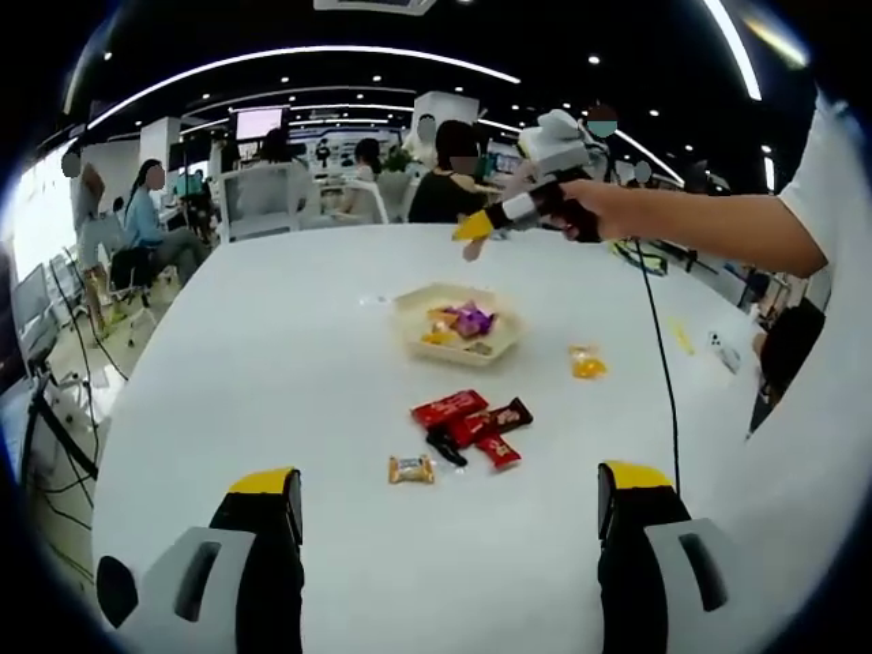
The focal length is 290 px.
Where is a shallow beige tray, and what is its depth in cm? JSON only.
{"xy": [413, 305], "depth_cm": 48.9}
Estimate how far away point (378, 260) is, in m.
0.690
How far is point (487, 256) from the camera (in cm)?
80.5
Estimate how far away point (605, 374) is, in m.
0.408
